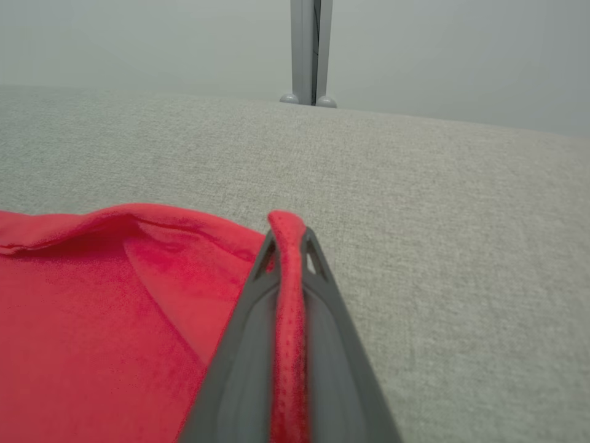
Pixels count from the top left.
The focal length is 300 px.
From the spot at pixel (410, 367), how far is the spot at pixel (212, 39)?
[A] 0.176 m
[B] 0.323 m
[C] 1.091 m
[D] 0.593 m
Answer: D
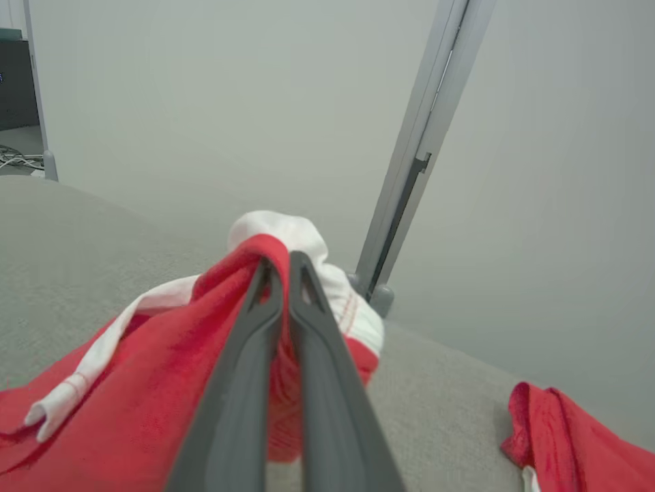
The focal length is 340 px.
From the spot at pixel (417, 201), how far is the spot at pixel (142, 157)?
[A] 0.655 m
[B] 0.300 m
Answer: A
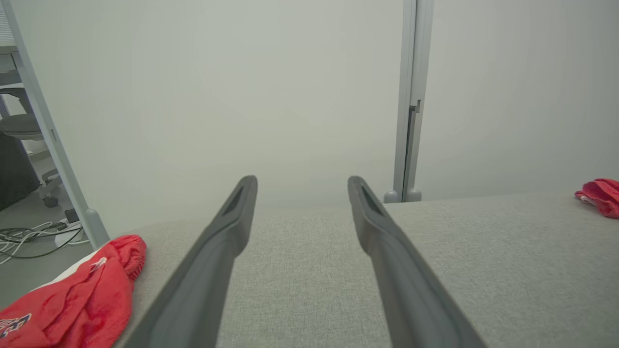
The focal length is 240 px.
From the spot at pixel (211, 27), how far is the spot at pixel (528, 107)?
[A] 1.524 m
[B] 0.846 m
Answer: B
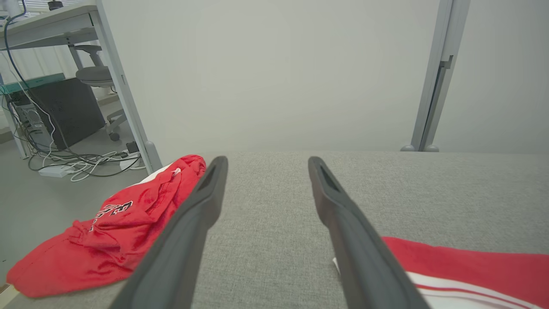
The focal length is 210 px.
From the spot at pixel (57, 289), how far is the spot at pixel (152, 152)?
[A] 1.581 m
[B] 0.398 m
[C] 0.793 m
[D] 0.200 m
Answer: C
